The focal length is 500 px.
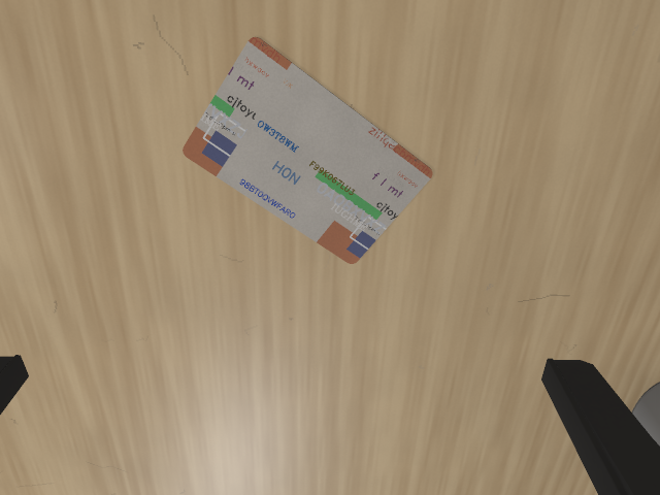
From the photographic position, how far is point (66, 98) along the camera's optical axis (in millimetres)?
187

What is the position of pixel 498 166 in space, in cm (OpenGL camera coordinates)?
(6.7, 3.2, -19.7)

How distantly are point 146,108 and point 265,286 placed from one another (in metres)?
0.089

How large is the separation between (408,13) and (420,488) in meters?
0.251

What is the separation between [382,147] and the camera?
0.634ft

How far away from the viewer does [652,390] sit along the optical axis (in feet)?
0.798

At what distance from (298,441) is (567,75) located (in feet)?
0.716

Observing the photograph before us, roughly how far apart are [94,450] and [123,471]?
0.022 m

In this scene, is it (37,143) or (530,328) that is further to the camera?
(530,328)

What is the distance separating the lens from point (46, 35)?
0.177 meters

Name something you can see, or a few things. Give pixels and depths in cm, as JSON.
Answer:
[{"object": "card", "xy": [304, 154], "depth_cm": 19.5}]

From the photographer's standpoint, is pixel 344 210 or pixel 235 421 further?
pixel 235 421

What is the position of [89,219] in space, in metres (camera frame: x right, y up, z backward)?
(-0.102, 0.012, -0.211)

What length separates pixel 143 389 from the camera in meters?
0.256

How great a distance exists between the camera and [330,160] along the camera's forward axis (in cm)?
19.6

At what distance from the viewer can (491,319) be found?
231mm

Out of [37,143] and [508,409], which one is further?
[508,409]

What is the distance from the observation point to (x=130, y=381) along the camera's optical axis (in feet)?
0.832
